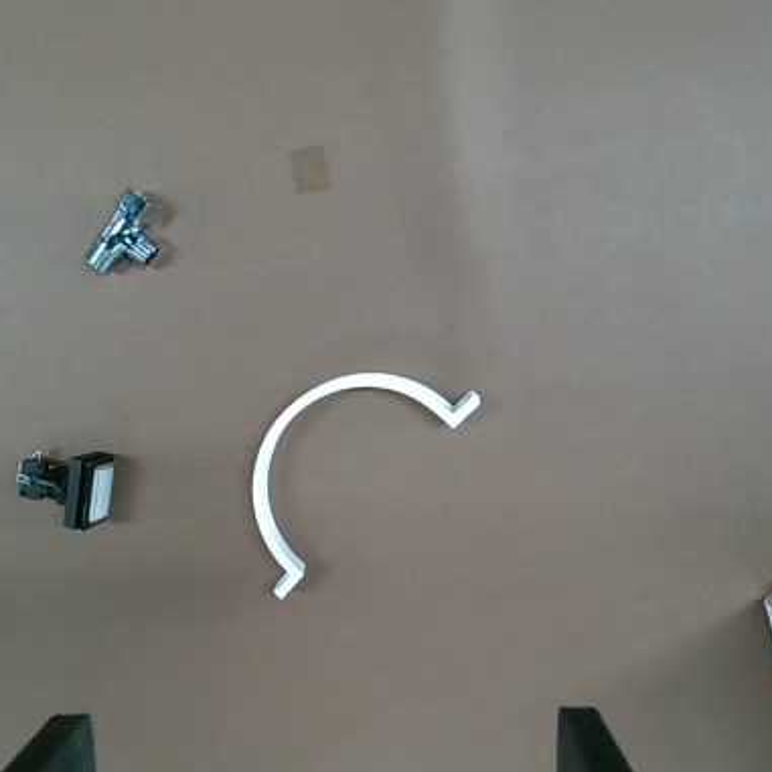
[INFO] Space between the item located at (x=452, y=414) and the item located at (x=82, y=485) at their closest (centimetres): 9.6
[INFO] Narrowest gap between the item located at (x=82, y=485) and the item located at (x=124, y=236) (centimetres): 12.3
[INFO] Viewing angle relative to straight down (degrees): 5
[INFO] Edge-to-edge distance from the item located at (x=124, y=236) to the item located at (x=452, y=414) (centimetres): 13.6
